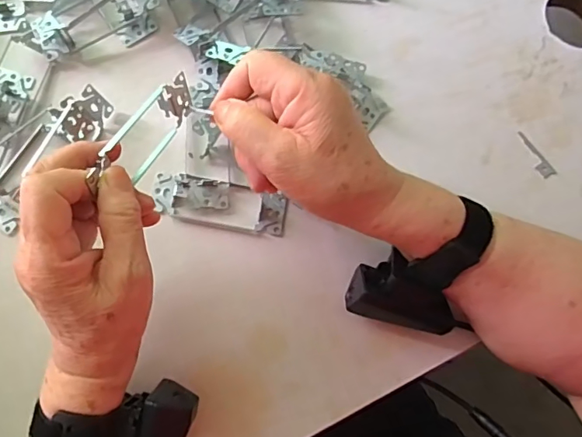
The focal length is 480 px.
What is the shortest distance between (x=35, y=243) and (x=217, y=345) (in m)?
0.172

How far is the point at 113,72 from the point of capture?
38.7 cm

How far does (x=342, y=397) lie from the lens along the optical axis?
1.199 ft

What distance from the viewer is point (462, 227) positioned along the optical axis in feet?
1.042

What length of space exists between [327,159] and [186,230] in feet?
0.468

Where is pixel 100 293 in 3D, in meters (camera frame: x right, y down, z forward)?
(-0.106, 0.042, 0.255)

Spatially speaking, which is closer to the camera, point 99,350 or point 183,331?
point 99,350

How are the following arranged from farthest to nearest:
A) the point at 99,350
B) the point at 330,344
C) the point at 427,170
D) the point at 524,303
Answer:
the point at 427,170
the point at 330,344
the point at 524,303
the point at 99,350

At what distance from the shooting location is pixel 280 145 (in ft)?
0.919

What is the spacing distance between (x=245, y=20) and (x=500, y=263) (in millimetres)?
276

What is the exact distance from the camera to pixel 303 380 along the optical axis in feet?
1.196

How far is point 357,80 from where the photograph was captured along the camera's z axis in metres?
0.407

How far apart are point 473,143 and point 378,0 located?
0.150 meters

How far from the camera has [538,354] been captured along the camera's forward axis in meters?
0.349

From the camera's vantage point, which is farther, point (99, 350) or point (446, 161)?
point (446, 161)

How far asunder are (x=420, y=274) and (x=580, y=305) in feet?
0.305

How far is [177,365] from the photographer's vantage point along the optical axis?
35.2cm

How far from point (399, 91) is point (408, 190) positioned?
5.69 inches

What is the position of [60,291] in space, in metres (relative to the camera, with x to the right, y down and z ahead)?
(-0.123, 0.039, 0.242)

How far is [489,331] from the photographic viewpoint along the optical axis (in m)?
0.357

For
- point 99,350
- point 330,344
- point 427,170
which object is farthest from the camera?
point 427,170

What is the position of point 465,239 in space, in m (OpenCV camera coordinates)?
(0.104, 0.012, 0.318)
